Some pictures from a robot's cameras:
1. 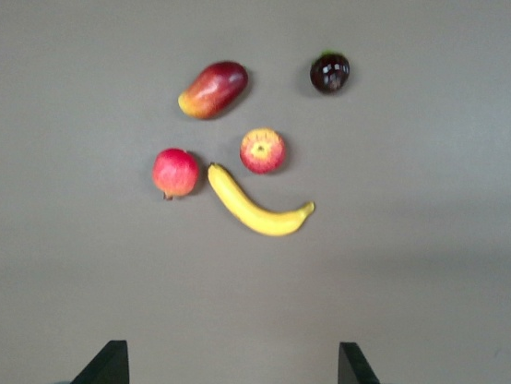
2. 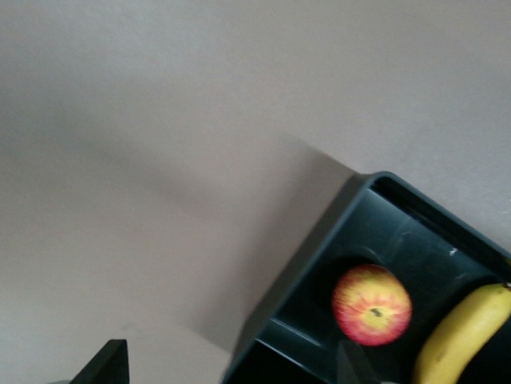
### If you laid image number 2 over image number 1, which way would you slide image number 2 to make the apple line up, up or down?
Up

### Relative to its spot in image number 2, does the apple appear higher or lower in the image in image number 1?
Higher

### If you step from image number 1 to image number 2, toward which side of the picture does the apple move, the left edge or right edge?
Right edge

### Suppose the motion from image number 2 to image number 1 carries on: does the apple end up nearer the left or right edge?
Left

